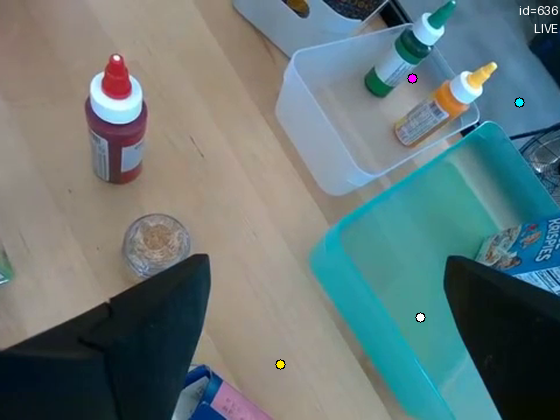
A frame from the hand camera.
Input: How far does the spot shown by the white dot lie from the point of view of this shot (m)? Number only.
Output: 0.350
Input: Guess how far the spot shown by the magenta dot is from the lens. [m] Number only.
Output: 0.464
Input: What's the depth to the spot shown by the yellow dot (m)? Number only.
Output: 0.290
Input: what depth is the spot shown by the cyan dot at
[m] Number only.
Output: 2.064
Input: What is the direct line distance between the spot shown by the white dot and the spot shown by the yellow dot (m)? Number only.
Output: 0.146
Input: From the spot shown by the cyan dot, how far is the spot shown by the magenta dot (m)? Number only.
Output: 2.042
